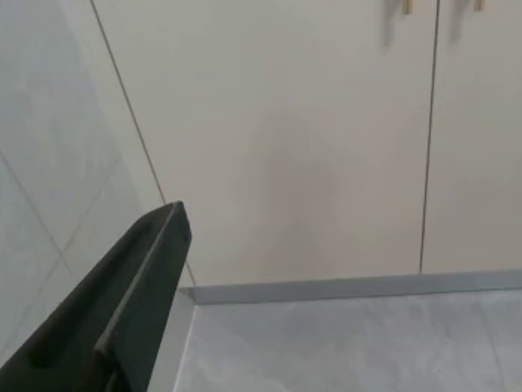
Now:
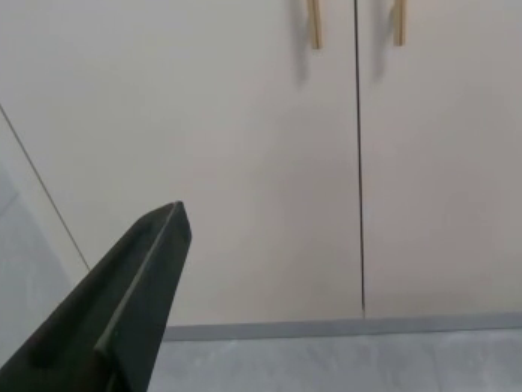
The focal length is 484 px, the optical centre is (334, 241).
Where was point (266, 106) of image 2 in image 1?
[354, 69]
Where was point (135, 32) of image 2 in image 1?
[246, 0]
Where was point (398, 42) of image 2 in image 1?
[477, 8]
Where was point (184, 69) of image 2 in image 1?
[285, 35]
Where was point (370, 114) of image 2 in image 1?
[444, 75]
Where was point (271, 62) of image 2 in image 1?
[362, 27]
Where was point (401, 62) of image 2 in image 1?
[476, 27]
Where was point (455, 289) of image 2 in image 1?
[506, 244]
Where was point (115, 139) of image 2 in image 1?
[216, 101]
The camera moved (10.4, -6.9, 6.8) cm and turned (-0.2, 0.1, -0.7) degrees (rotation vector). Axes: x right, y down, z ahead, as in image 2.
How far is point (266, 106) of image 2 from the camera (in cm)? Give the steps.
Same point in image 1: (354, 69)
Lens distortion: small
Corrected for the turn = (354, 69) rotated by (0.2, -0.1, 0.7) degrees = (355, 67)
Shift in x = 355 - 266 = 89 px
Pixels from centre = 355 - 334 = 21 px
Depth = (focal length * move right - pixels from centre * move ahead) / shift = (484 * 10.4 - 21 * 6.8) / 89 = (5033.6 - 142.8) / 89 = 4890.8 / 89 = 55.0 cm
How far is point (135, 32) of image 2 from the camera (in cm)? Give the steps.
Same point in image 1: (246, 0)
Lens distortion: small
Corrected for the turn = (246, 0) rotated by (0.2, -0.1, 0.7) degrees = (248, -3)
Shift in x = 248 - 135 = 113 px
Pixels from centre = 248 - 334 = -86 px
Depth = (focal length * move right - pixels from centre * move ahead) / shift = (484 * 10.4 - (-86) * 6.8) / 113 = (5033.6 - (-584.8)) / 113 = 5618.4 / 113 = 49.7 cm
